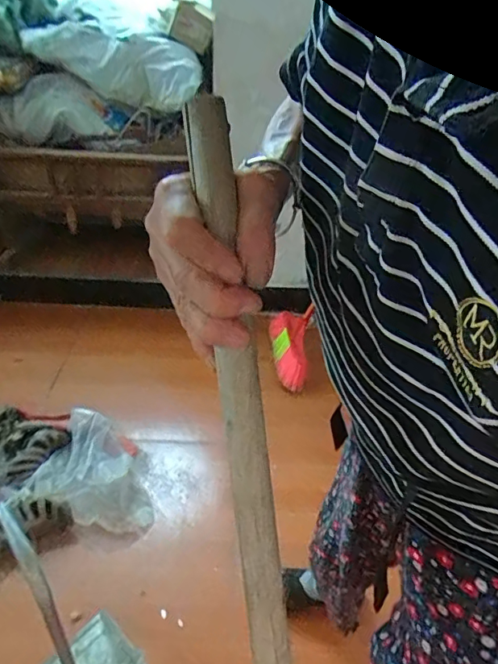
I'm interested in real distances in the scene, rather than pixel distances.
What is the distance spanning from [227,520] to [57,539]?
0.399 metres

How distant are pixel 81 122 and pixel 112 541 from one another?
132.9cm

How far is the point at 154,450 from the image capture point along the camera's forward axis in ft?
4.587

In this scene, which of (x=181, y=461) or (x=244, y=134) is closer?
(x=181, y=461)

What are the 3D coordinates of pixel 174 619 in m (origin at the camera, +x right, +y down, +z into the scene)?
(-0.155, 0.598, 1.049)

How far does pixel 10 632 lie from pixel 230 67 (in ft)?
5.144

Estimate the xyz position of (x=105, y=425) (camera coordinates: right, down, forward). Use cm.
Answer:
(-37.8, 24.6, 132.5)

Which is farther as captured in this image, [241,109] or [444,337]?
[241,109]

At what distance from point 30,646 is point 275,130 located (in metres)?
1.090

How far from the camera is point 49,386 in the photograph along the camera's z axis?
1.574 metres

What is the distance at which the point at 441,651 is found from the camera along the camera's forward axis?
0.446 meters

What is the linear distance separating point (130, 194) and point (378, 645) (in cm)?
177.4

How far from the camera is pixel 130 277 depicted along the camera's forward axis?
84.51 inches

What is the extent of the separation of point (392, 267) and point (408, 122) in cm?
6.7

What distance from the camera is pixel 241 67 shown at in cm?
155.1

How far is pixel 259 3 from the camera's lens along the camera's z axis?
1.529 metres

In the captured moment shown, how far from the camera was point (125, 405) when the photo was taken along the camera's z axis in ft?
5.195

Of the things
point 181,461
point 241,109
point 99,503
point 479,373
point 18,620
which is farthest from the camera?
point 241,109

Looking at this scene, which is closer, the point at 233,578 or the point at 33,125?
the point at 233,578

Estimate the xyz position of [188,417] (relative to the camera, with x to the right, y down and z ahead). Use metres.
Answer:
(-0.193, 0.269, 1.589)

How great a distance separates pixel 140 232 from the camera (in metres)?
2.100

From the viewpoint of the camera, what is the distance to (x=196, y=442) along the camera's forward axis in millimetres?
1468

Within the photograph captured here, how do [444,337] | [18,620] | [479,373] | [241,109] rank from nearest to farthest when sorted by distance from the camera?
[479,373], [444,337], [18,620], [241,109]
